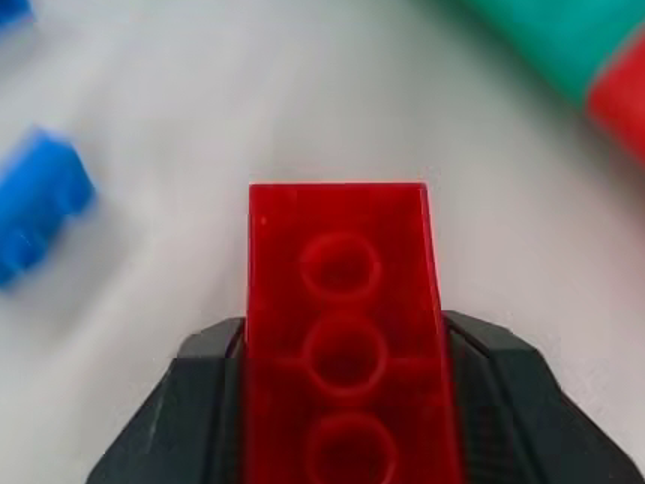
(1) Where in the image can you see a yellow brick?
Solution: Can't see any yellow brick
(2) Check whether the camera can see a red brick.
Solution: Yes
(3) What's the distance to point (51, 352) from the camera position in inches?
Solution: Roughly 4.8 inches
